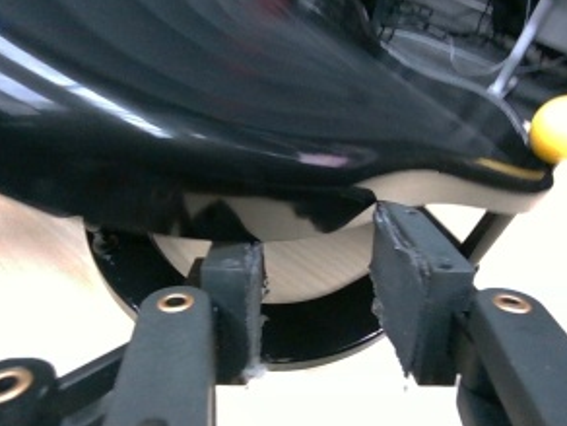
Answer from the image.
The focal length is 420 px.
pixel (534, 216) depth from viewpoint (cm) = 35.9
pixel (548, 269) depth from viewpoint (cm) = 32.4
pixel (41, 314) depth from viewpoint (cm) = 26.0
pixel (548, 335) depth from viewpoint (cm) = 6.2
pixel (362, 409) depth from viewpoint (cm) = 24.4
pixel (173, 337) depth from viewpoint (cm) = 6.2
